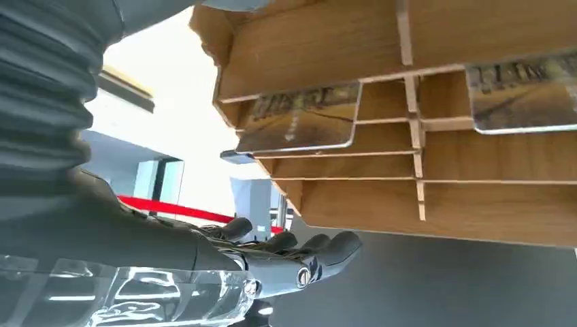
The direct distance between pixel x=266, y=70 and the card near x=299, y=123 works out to 4.2cm.
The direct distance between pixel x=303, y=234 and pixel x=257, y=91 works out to 21.8cm.
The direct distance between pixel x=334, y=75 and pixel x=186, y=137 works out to 42.5cm.
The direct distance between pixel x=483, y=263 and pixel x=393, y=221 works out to 9.8cm.
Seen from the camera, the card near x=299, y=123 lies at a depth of 12.2cm.
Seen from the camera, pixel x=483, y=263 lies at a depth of 23.7cm.
